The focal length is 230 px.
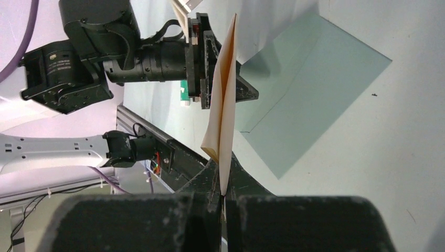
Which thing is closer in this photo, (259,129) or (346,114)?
(346,114)

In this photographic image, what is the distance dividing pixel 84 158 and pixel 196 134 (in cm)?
24.0

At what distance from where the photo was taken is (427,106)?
0.228 meters

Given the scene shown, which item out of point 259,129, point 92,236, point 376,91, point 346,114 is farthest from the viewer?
point 259,129

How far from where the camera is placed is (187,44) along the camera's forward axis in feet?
0.888

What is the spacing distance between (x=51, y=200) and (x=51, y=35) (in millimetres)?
538

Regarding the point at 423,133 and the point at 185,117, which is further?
the point at 185,117

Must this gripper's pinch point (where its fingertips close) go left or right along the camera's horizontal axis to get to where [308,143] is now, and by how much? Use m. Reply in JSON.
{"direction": "right", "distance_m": 0.121}

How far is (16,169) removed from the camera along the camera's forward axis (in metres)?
0.391

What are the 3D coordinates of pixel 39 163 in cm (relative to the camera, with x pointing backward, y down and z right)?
(-41.3, 6.6, -34.1)

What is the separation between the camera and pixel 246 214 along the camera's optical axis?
0.110 feet

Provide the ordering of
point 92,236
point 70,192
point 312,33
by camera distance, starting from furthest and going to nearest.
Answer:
point 70,192 > point 312,33 > point 92,236

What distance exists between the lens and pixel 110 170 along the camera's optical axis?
0.876 metres

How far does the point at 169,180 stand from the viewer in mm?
594

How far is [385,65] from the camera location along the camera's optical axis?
0.251 meters

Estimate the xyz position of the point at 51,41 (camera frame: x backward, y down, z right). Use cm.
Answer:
(-65.7, -25.3, -50.6)

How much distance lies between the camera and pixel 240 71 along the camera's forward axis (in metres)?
0.404

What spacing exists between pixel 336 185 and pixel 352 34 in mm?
193

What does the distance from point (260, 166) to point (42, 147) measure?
405 millimetres

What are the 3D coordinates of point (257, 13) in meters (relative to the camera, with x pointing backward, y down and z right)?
(-0.373, -0.189, 0.056)

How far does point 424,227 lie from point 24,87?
47.2cm

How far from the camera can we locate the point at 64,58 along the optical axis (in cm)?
26.8

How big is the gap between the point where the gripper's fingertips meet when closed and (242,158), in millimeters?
270

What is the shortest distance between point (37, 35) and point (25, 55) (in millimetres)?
489

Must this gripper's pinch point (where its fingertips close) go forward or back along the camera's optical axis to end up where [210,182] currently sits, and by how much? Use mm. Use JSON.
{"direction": "back", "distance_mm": 61}

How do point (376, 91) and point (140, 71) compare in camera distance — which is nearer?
point (376, 91)

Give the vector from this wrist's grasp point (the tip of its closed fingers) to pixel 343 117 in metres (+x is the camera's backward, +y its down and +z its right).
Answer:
(-0.136, -0.030, 0.152)
